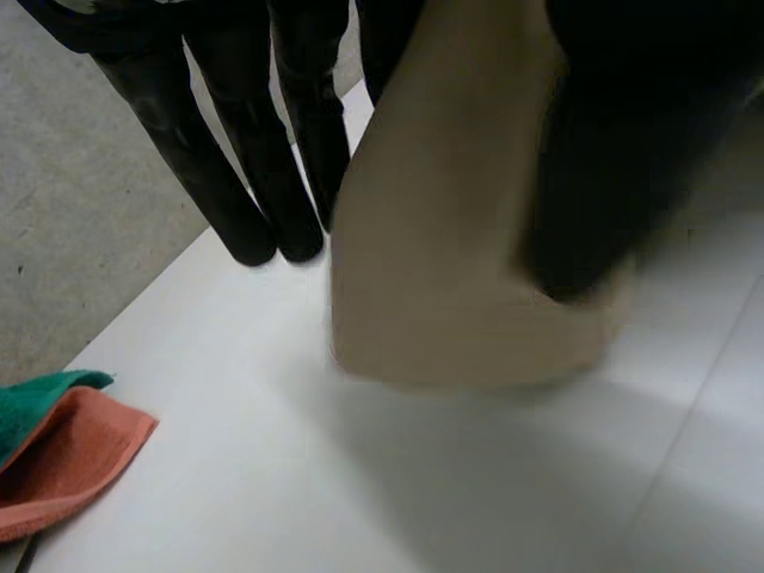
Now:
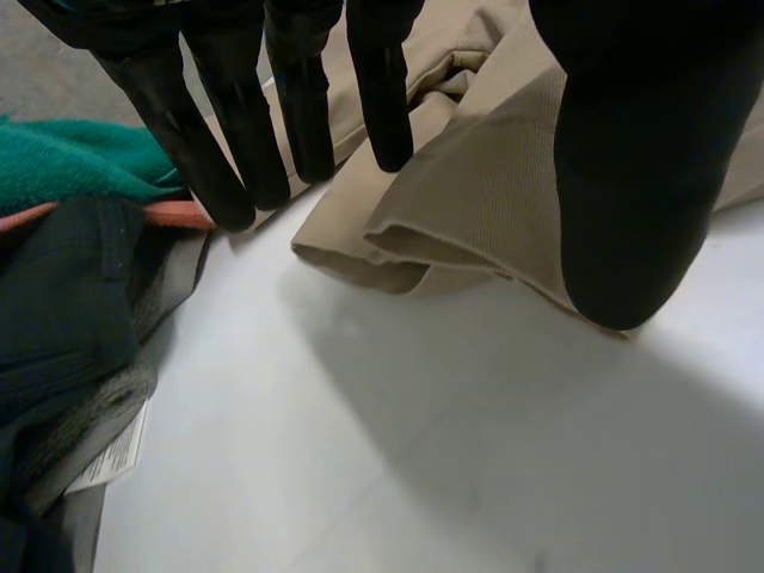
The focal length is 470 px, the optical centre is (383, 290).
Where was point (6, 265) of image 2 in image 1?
out of view
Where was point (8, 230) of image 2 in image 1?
out of view
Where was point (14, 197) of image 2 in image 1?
out of view
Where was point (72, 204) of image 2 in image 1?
out of view
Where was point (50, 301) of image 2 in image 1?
out of view
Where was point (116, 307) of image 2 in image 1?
out of view
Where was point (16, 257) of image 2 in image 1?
out of view
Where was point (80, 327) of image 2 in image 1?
out of view
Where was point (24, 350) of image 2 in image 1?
out of view
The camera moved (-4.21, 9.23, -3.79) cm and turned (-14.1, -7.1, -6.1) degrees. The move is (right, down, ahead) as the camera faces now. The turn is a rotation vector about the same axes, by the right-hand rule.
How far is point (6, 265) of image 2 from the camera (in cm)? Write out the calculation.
Same point in image 1: out of view, so can't triangulate
Depth by eye ≈ 23.8 cm
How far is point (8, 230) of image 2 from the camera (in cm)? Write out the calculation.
Same point in image 1: out of view, so can't triangulate
Depth by eye ≈ 24.5 cm
